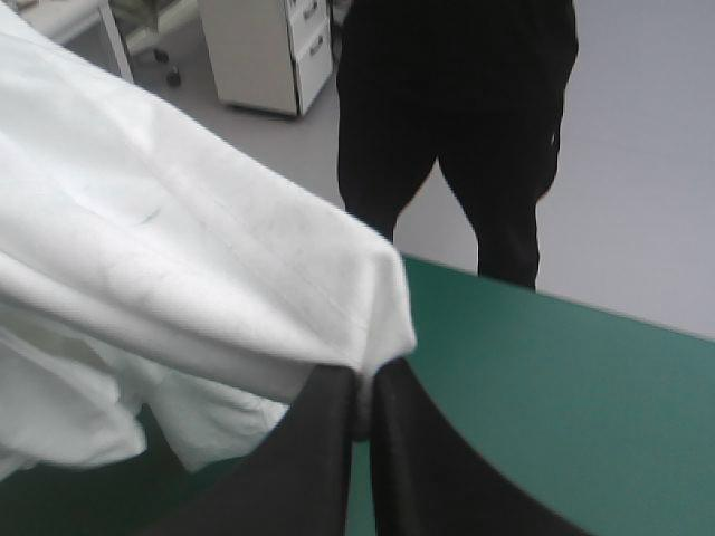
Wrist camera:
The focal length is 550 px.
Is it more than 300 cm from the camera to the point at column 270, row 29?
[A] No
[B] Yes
[A] No
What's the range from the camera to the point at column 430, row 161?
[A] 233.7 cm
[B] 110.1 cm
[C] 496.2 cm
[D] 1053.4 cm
[B] 110.1 cm
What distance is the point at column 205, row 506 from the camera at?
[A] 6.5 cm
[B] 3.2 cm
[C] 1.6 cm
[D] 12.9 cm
[A] 6.5 cm
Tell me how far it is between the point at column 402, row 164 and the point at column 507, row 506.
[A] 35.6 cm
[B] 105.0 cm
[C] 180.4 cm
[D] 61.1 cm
[B] 105.0 cm
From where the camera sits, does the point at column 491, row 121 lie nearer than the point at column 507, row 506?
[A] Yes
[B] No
[B] No
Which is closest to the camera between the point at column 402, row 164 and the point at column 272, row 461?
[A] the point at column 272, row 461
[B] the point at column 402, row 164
[A] the point at column 272, row 461
